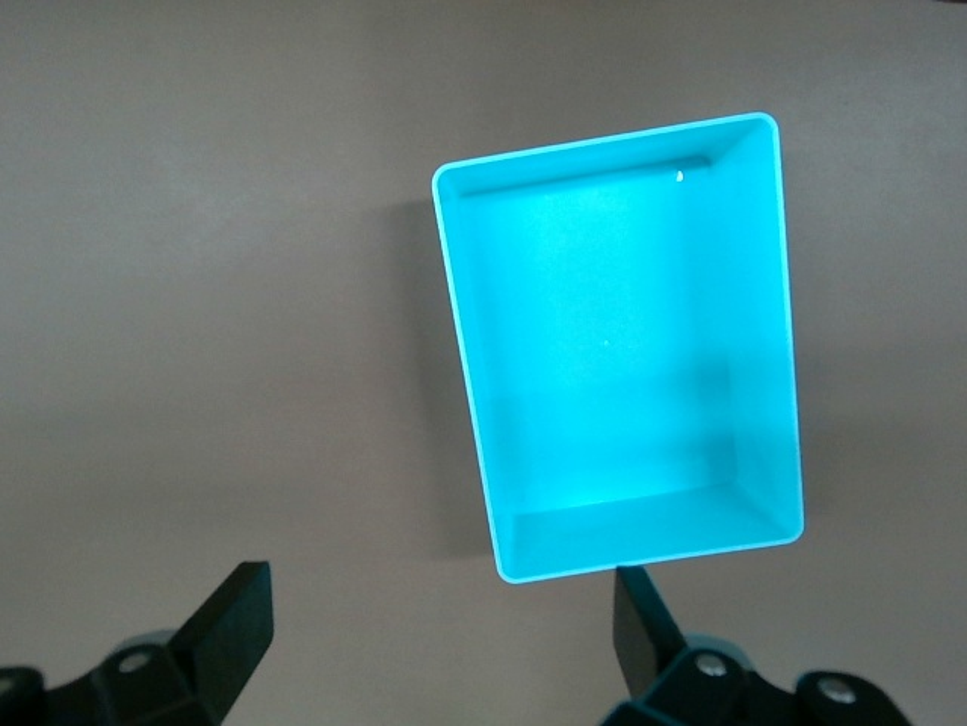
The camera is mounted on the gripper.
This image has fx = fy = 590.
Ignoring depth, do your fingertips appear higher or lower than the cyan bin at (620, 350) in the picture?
Lower
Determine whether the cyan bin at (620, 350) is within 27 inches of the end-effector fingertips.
Yes
